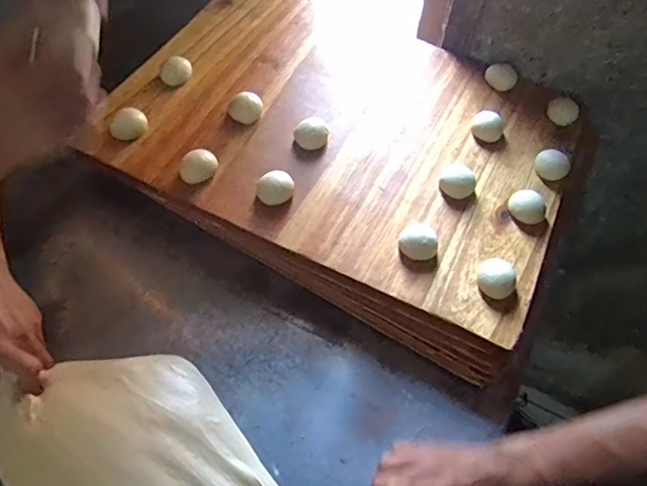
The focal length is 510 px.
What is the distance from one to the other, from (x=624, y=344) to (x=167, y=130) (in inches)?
43.49

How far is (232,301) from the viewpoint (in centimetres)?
62.8

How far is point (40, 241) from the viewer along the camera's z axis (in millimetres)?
657

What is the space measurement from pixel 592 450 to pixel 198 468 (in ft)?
1.192

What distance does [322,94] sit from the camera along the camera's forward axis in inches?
28.37

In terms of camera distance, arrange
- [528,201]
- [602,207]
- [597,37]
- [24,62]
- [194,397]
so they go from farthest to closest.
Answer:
1. [602,207]
2. [597,37]
3. [528,201]
4. [194,397]
5. [24,62]

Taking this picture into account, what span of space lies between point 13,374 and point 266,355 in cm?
24.8

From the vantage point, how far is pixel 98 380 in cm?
54.1

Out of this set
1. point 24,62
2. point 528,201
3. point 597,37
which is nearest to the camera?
point 24,62

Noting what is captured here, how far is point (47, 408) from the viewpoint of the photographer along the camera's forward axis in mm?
521

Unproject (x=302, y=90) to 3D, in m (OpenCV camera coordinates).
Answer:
(-0.029, -0.217, 0.713)

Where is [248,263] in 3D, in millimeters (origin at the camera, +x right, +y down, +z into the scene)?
(-95, 24, 662)

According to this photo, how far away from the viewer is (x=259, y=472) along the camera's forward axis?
1.706ft

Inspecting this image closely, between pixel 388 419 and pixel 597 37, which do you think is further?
pixel 597 37

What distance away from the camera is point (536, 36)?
0.729 metres

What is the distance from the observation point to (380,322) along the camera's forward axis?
589 millimetres

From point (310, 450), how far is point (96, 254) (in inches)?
14.08

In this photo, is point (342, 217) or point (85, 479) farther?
point (342, 217)

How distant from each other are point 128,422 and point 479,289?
1.267 feet

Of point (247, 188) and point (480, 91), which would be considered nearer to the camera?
point (247, 188)

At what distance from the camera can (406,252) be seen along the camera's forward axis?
0.578m

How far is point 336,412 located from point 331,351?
0.222 ft

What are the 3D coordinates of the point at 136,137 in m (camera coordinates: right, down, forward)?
(-0.239, -0.138, 0.669)
